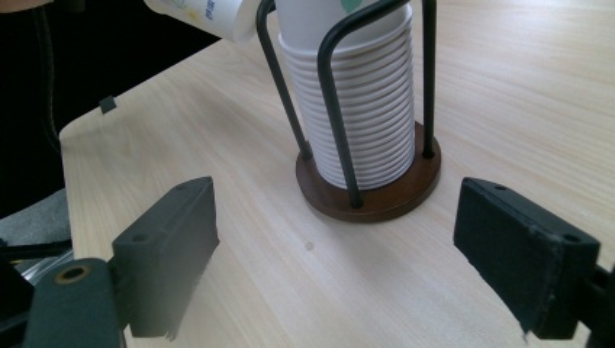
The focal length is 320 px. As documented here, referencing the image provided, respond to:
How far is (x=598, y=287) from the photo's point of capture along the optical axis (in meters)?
0.058

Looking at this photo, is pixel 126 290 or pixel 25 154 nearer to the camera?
pixel 126 290

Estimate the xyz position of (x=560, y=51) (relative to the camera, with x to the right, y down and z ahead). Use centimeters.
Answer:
(22.6, -10.9, 27.9)

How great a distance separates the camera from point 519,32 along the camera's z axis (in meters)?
0.313

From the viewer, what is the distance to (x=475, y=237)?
83 millimetres

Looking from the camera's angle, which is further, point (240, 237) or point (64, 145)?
point (64, 145)

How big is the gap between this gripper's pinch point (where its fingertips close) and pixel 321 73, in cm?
5.6

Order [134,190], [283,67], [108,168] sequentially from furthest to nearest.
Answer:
[283,67] > [108,168] > [134,190]

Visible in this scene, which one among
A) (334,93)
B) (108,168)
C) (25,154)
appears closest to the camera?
(334,93)

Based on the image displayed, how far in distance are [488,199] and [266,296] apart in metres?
0.153

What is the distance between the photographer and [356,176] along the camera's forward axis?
0.205m

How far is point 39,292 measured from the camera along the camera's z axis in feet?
0.178

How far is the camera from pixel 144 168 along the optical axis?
32.0cm

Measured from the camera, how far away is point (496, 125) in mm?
240

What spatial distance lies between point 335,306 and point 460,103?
7.74 inches

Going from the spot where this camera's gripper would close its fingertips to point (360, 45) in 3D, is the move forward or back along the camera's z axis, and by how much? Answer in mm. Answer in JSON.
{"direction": "forward", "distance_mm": 35}

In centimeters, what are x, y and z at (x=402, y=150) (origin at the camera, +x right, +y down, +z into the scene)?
(6.1, -1.5, 20.1)

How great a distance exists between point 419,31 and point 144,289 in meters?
0.389

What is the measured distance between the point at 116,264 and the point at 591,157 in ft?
0.865

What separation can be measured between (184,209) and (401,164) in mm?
159

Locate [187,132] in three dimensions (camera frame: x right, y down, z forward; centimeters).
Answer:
(-13.1, -4.5, 34.6)

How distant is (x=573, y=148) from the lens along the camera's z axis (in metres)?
0.210

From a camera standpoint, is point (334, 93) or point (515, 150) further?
point (515, 150)

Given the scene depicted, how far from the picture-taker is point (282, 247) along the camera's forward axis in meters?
0.216

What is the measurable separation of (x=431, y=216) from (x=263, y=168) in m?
0.141

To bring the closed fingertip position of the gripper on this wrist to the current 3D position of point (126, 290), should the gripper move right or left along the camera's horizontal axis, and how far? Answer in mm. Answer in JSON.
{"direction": "left", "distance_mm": 45}

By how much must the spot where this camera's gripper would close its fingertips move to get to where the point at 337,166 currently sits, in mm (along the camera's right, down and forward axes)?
(11, -11, 92)
